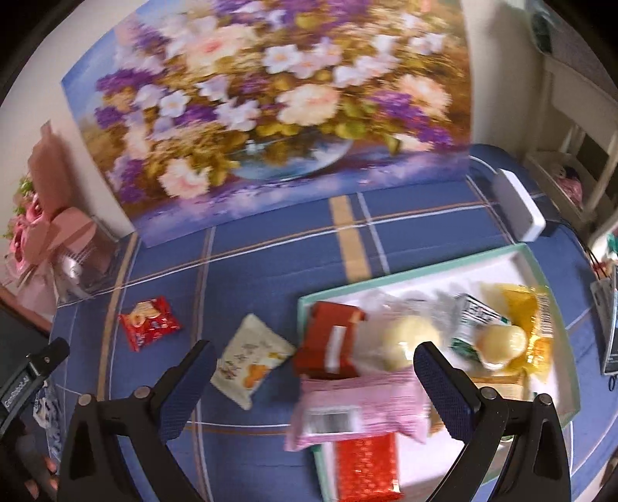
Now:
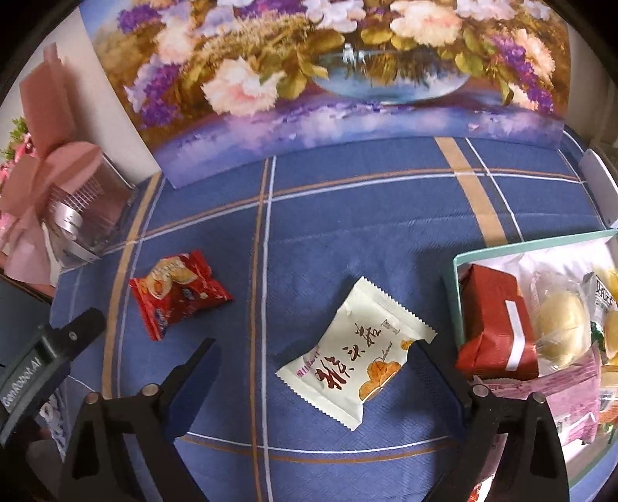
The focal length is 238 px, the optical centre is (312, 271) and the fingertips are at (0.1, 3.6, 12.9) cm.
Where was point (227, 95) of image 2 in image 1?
[176, 184]
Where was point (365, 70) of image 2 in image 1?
[265, 158]
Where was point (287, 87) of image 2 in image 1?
[214, 177]
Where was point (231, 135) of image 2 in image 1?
[183, 212]
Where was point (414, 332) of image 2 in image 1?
[281, 347]
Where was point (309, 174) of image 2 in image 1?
[233, 241]
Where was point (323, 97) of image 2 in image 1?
[240, 182]
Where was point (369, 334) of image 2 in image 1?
[250, 348]
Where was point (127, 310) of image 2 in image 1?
[116, 336]
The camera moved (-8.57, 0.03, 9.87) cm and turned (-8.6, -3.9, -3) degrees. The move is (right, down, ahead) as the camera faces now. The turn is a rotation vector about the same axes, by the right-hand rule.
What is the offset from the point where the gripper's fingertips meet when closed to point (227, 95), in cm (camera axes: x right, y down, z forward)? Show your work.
Match in image 1: (176, 184)
Lens distortion: too large to triangulate
Depth ≈ 18.5 cm
Right of the camera ≈ -8.8 cm
Down from the camera ≈ -18.3 cm
From the fingertips = (right, down, depth) − fingertips = (-8.8, -18.3, 18.5) − (0.1, 3.6, 12.9) = (-8.9, -21.9, 5.6) cm
Is that point where the fingertips would close? no
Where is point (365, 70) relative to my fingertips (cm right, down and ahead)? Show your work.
Match in image 1: (265, 158)
Lens distortion: too large to triangulate
Depth ≈ 16.4 cm
Right of the camera ≈ 5.2 cm
Down from the camera ≈ -19.4 cm
From the fingertips = (right, down, depth) − fingertips = (5.2, -19.4, 16.4) − (0.1, 3.6, 12.9) = (5.1, -23.0, 3.5) cm
Is that point where the fingertips would close? no
